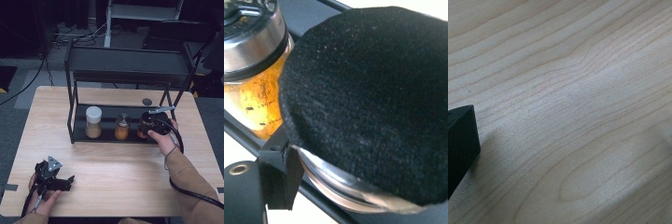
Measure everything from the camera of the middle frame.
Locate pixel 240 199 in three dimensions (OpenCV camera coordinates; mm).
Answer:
(-27, 25, 60)

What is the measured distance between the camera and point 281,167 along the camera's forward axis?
0.251ft

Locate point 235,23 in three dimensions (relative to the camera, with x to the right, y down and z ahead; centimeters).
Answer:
(-4.6, -4.1, 9.6)

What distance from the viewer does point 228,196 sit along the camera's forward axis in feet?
0.200

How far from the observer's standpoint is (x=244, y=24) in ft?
0.314

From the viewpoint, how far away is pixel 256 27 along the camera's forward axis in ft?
0.310

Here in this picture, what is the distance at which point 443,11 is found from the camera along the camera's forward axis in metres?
0.287

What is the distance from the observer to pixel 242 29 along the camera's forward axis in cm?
9.4

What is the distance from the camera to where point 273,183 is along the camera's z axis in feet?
0.255

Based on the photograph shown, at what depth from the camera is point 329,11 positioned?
0.917ft

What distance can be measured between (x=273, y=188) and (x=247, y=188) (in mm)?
16

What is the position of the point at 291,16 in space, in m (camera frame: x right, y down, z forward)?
(-0.060, -0.130, 0.278)

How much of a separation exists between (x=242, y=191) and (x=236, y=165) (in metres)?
0.014

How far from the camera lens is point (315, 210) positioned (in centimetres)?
16.4

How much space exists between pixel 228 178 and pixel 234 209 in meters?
0.014
